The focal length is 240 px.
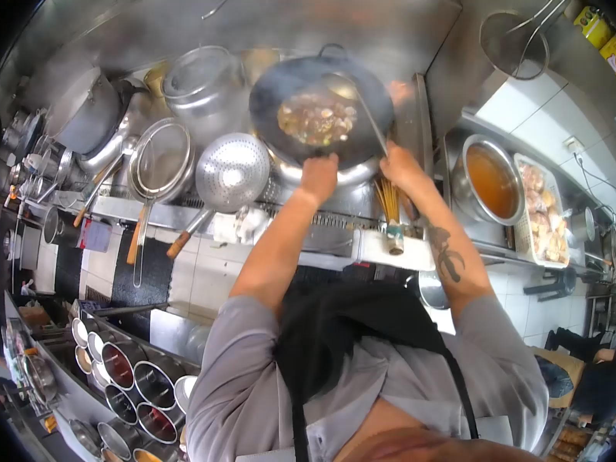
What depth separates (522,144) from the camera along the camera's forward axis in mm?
552

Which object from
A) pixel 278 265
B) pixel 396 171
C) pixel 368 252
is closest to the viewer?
pixel 278 265

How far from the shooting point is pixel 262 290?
1.156ft

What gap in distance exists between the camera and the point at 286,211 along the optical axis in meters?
0.447

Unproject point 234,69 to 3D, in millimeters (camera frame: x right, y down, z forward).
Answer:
(-322, -693, 805)

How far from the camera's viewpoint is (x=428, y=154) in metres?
0.791

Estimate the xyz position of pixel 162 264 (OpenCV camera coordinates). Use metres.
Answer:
(-1.056, 0.232, 1.461)

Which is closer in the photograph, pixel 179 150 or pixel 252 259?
pixel 252 259

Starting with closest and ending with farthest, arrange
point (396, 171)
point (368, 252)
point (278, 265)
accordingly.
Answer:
point (278, 265) < point (396, 171) < point (368, 252)

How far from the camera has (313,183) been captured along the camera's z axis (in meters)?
0.474

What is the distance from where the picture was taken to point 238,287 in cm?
36.0

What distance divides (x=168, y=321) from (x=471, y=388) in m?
1.494

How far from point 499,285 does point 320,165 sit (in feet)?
7.447

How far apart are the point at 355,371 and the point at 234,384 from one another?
131mm

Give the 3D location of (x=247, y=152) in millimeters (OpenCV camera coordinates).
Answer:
(-203, -264, 745)

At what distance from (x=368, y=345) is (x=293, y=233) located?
9.00 inches

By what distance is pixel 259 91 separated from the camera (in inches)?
24.08

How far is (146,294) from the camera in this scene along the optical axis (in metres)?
1.376

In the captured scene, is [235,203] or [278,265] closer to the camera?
[278,265]

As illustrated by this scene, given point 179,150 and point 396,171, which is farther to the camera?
point 179,150

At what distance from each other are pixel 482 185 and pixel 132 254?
1.209 metres

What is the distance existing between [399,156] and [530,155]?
68.5 cm

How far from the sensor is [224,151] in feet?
2.442
